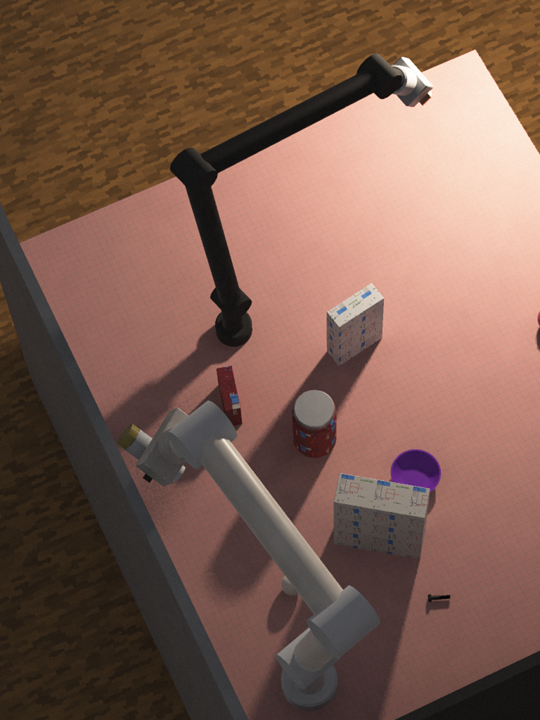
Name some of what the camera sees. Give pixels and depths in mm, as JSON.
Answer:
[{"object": "box", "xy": [354, 324], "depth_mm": 3802}]

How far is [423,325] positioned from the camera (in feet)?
12.962

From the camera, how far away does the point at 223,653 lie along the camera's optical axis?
369.5cm

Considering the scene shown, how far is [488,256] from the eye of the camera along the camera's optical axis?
4.008m

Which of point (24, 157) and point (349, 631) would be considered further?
point (24, 157)

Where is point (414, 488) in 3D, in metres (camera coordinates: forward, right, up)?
(3.589, 0.247, -0.220)

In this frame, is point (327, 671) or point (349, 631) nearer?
point (349, 631)

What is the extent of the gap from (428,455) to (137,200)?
0.777m

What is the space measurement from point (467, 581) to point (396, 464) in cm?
25.0

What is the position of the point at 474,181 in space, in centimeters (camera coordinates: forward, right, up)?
(407.7, 39.7, 34.6)

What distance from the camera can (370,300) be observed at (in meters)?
3.788

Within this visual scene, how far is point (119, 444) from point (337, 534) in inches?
18.91

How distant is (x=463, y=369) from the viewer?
3911 mm

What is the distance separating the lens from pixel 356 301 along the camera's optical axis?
149.12 inches

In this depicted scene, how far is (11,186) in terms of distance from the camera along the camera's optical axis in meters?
4.795

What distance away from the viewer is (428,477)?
3.819 metres

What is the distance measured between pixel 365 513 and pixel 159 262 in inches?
28.46

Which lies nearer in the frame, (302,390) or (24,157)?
(302,390)
